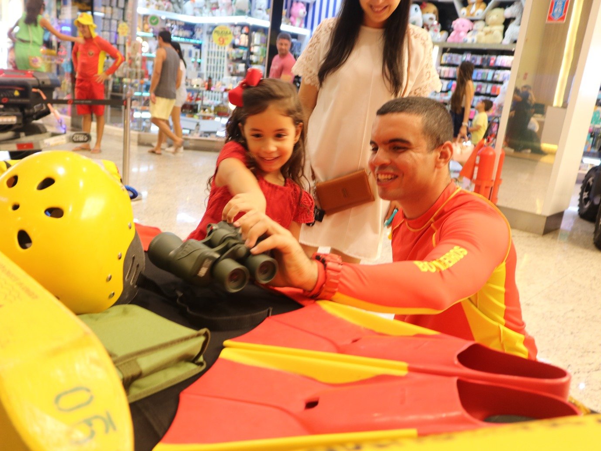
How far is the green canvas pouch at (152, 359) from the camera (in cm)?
87.5
